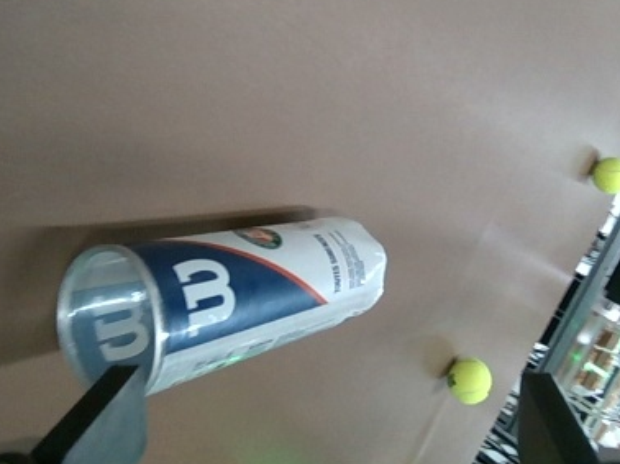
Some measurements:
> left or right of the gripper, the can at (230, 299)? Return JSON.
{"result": "left"}
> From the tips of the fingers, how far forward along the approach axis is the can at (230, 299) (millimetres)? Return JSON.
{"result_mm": 153}
